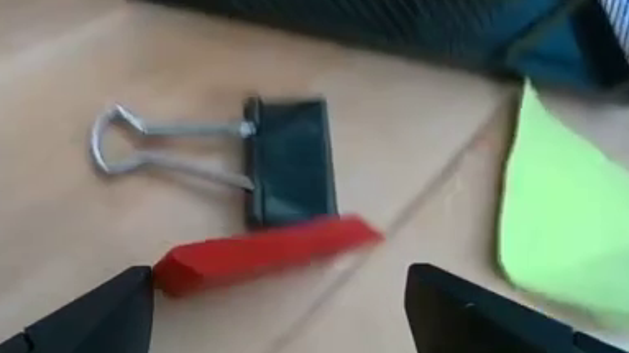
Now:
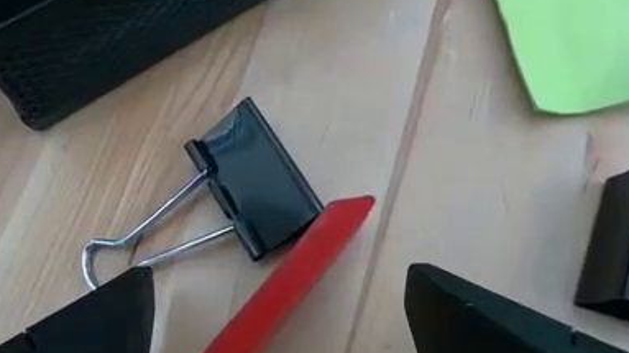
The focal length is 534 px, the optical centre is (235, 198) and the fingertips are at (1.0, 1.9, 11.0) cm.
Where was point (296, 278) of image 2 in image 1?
[280, 254]
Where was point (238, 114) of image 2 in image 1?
[304, 107]
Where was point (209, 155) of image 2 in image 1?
[263, 118]
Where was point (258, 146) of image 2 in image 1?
[308, 141]
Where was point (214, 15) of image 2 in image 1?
[321, 24]
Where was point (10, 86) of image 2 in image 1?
out of view
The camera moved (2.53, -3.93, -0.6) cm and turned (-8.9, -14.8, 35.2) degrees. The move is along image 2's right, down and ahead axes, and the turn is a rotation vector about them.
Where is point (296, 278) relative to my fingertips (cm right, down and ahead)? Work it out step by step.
In image 1: (280, 254)
Lens distortion: small
Without the rotation = (280, 254) rotated by (8.9, 14.8, -35.2) degrees = (417, 95)
Shift in y = 95 - 278 = -183 px
Pixels from centre = 95 - 198 = -103 px
Depth = (focal length * move down - pixels from centre * move ahead) / shift = (534 * (-3.93) - (-103) * (-0.6)) / (-183) = (-2098.62 - 61.8) / (-183) = -2160.42 / (-183) = 11.8 cm
Right of the camera = (x - centre x) * depth / focal length = (296 - 235) * 11.8 / 534 = 1.3 cm
Down from the camera = (y - centre y) * depth / focal length = (278 - 198) * 11.8 / 534 = 1.8 cm
From the fingertips = (right, down, depth) - fingertips = (1.3, 1.8, 11.8) - (1.0, 1.9, 11.0) = (0.3, -0.1, 0.8) cm
Would the fingertips close on that exact spot? maybe
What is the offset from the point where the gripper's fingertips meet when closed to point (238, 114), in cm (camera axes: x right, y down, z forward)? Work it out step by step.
In image 1: (304, 107)
Lens distortion: small
Without the rotation = (304, 107) rotated by (8.9, 14.8, -35.2) degrees = (349, -54)
Shift in y = -54 - 114 = -168 px
Pixels from centre = -54 - 198 = -252 px
Depth = (focal length * move down - pixels from centre * move ahead) / shift = (534 * (-3.93) - (-252) * (-0.6)) / (-168) = (-2098.62 - 151.2) / (-168) = -2249.82 / (-168) = 13.4 cm
Right of the camera = (x - centre x) * depth / focal length = (238 - 235) * 13.4 / 534 = 0.1 cm
Down from the camera = (y - centre y) * depth / focal length = (114 - 198) * 13.4 / 534 = -2.1 cm
From the fingertips = (right, down, depth) - fingertips = (0.1, -2.1, 13.4) - (1.0, 1.9, 11.0) = (-0.9, -4.0, 2.4) cm
Would the fingertips close on that exact spot? no
